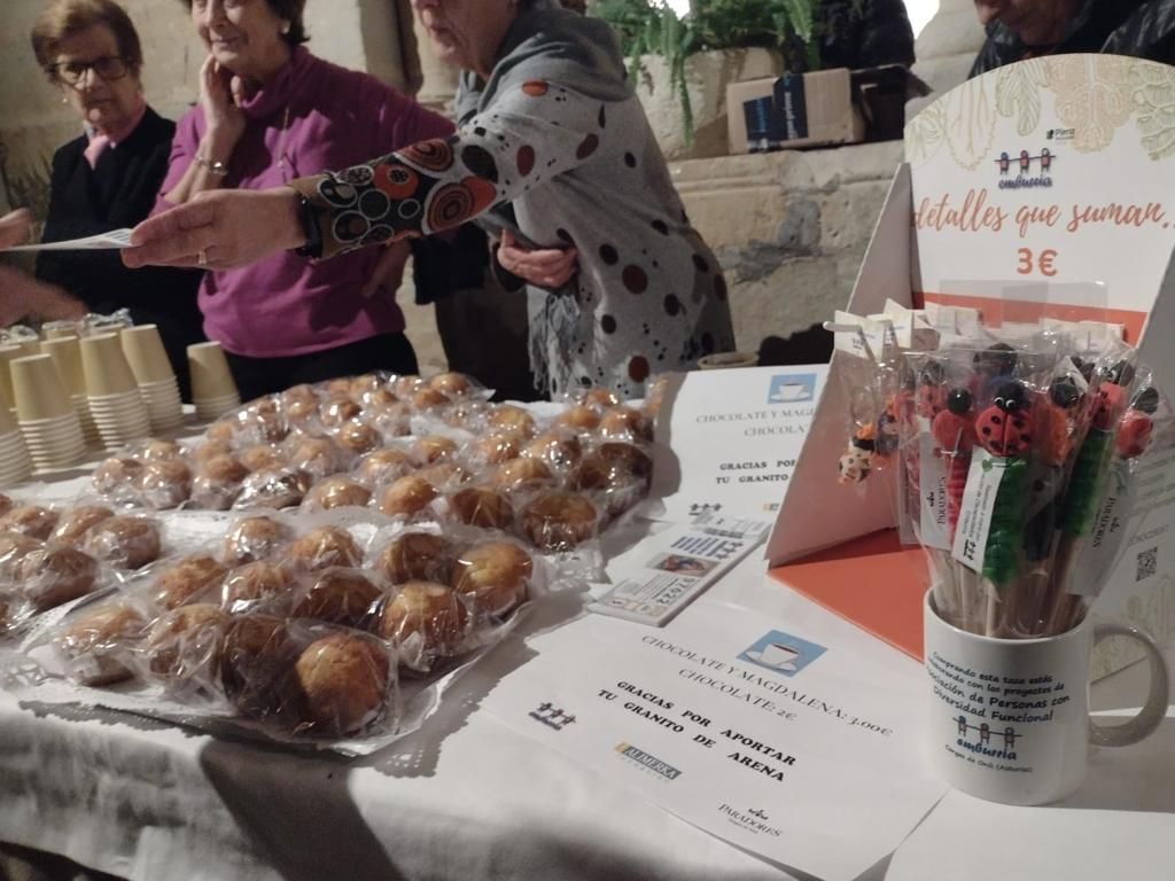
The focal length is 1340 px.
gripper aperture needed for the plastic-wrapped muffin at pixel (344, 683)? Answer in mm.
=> 62 mm
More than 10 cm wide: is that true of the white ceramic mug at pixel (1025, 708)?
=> no
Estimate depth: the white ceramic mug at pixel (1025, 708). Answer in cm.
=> 67.8 cm
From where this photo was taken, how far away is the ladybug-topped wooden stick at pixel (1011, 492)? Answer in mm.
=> 648 mm
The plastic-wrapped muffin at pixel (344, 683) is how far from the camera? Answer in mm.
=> 777 mm
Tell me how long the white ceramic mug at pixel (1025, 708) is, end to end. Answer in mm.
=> 123 mm
